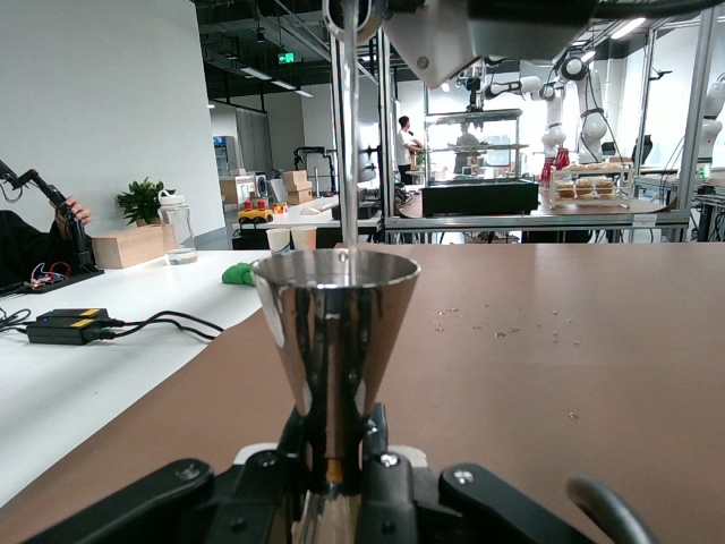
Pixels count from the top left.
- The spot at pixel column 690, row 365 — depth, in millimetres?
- roughly 520 millimetres
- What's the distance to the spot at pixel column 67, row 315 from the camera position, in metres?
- roughly 0.761 metres
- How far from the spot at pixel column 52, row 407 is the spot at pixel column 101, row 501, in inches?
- roughly 20.7 inches
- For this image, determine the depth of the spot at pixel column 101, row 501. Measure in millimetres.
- roughly 102 millimetres
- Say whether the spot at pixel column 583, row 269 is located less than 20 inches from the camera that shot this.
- nope
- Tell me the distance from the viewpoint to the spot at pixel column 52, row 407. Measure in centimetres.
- roughly 51.5 centimetres
